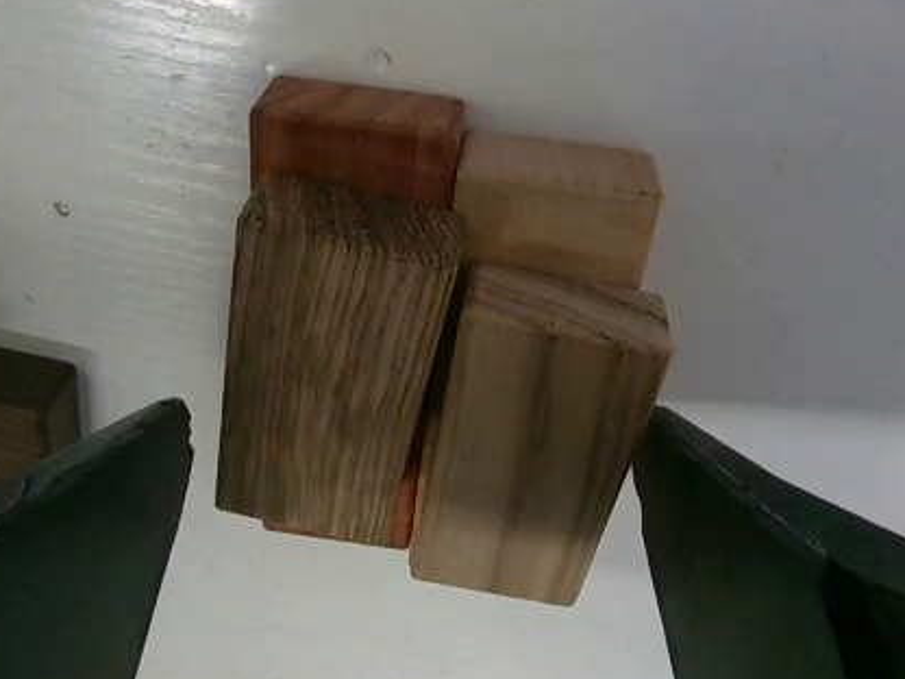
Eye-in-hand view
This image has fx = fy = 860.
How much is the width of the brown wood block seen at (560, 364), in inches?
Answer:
1.2 in.
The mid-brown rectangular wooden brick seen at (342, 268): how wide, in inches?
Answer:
1.2 in.
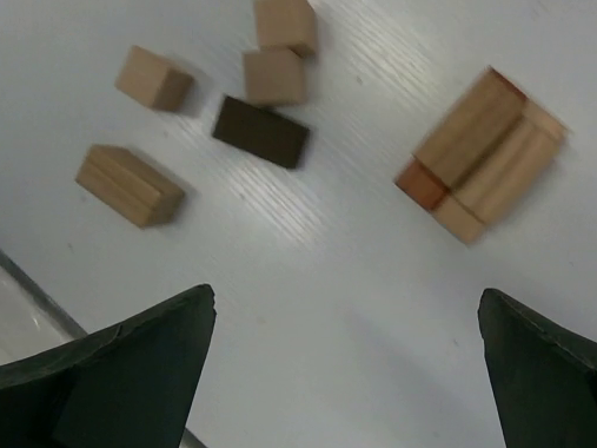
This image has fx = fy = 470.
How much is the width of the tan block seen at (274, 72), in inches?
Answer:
1.4 in.
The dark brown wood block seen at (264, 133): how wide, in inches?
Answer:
1.2 in.
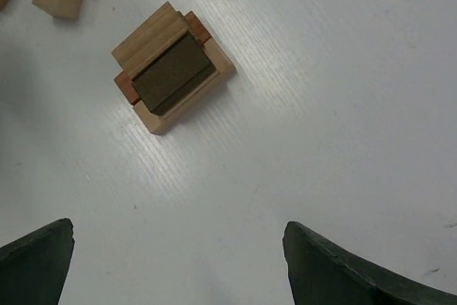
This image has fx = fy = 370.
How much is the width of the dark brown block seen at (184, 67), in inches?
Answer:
1.3 in.
